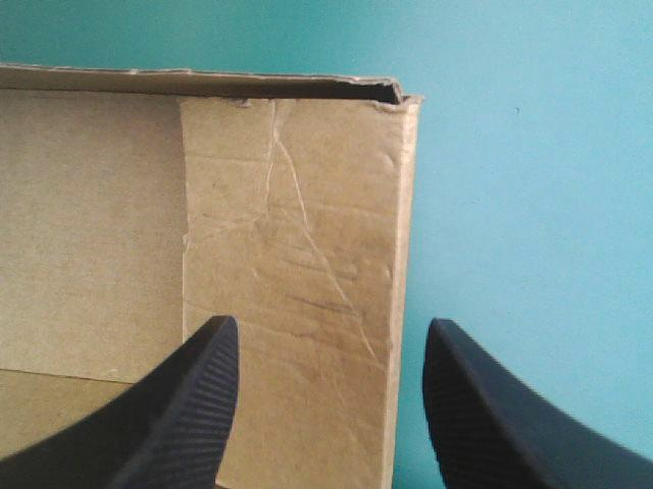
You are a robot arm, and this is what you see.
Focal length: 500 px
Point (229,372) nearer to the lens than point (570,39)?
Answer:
yes
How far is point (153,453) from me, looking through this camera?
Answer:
7 centimeters
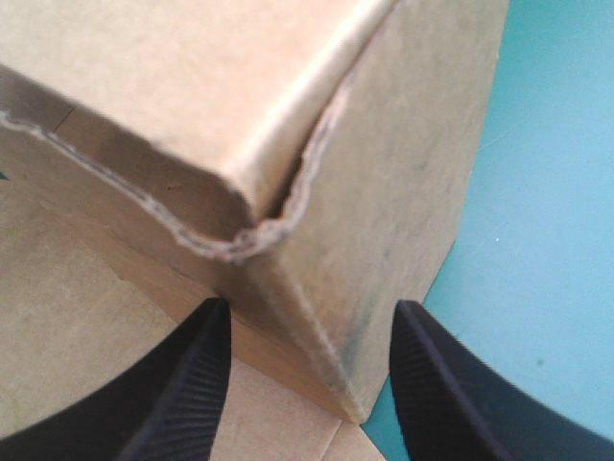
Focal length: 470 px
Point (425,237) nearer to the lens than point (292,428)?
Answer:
yes
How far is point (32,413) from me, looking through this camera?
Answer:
25 centimeters
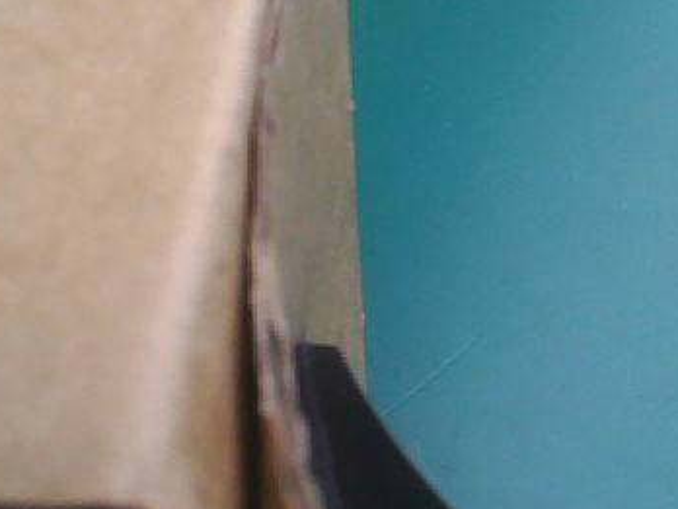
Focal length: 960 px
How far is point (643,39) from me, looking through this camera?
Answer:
32 centimeters
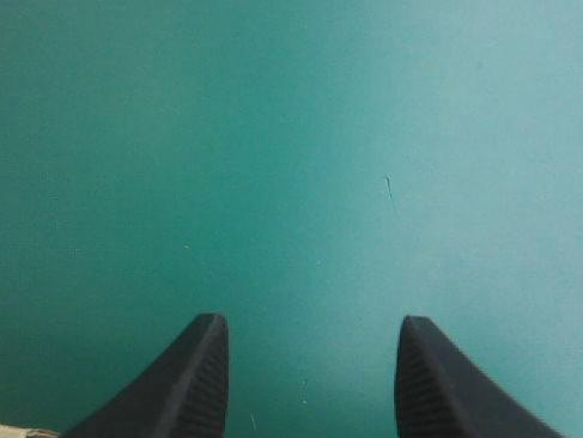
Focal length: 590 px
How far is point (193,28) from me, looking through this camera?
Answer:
42 centimeters
